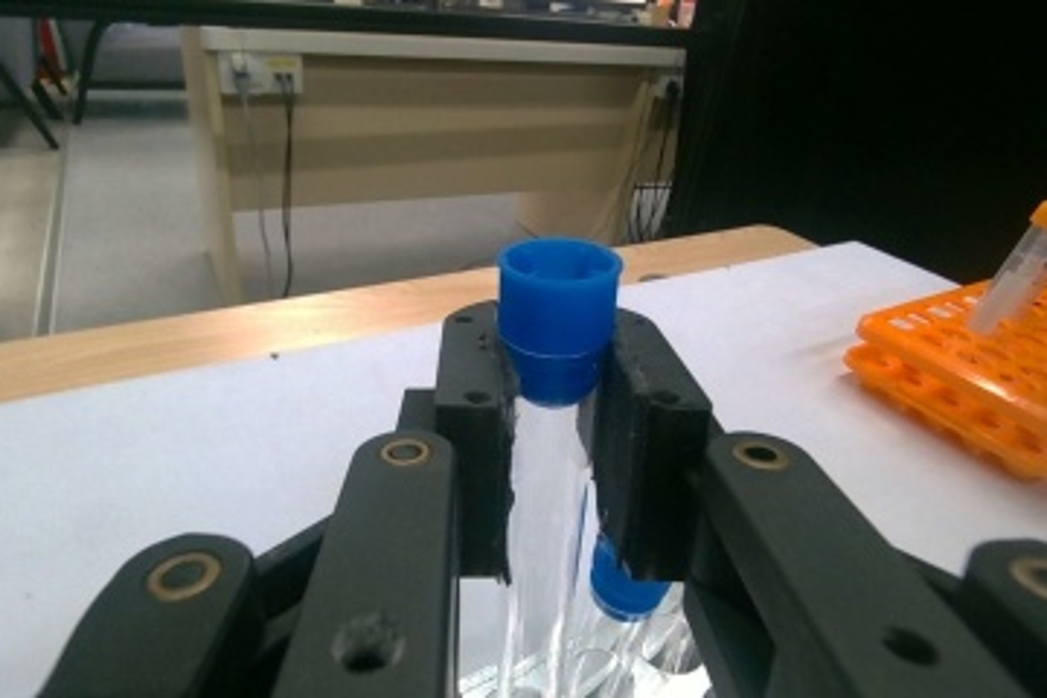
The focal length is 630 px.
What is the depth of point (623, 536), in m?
0.084
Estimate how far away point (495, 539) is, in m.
0.085
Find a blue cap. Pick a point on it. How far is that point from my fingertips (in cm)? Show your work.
Where the fingertips would meet: at (537, 384), depth ≈ 11.2 cm
Blue cap: at (551, 362), depth ≈ 9.4 cm
Forward = object depth − fingertip depth = 9.4 − 11.2 = -1.8 cm
Right of the fingertips ≈ 0.0 cm
Down from the fingertips ≈ -0.4 cm
Straight-line distance = √(forward² + right² + down²) = √((-1.8)² + 0.0² + (-0.4)²) = 1.8 cm
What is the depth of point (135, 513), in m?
0.267
